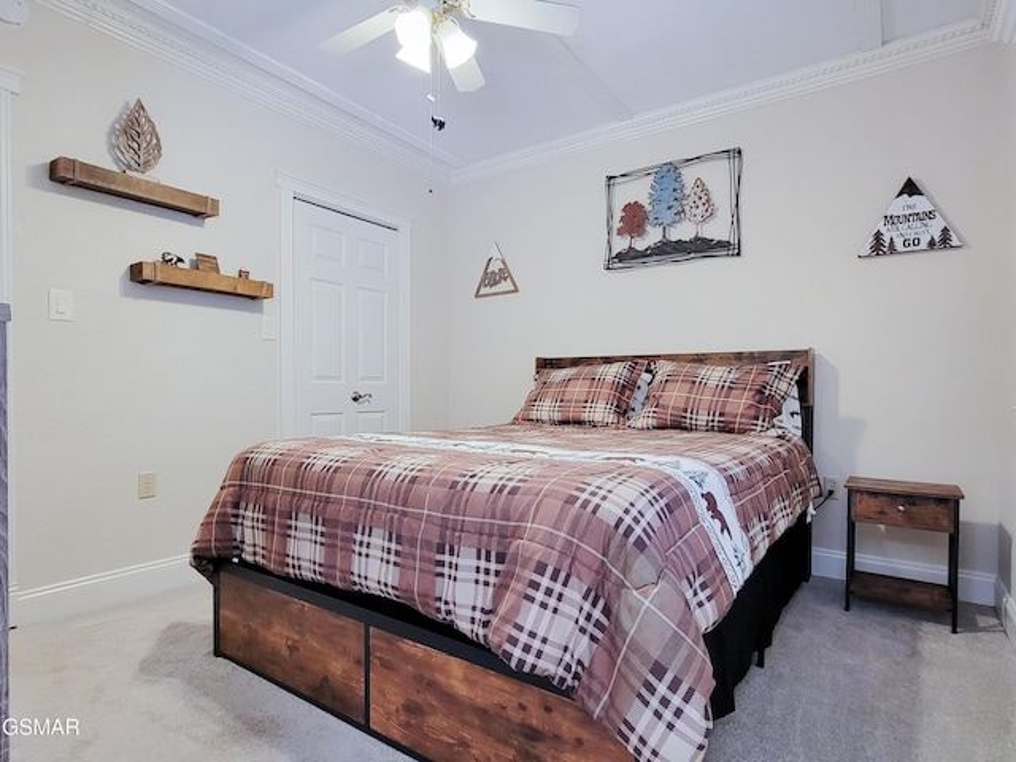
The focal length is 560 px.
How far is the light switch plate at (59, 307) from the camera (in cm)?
224.1
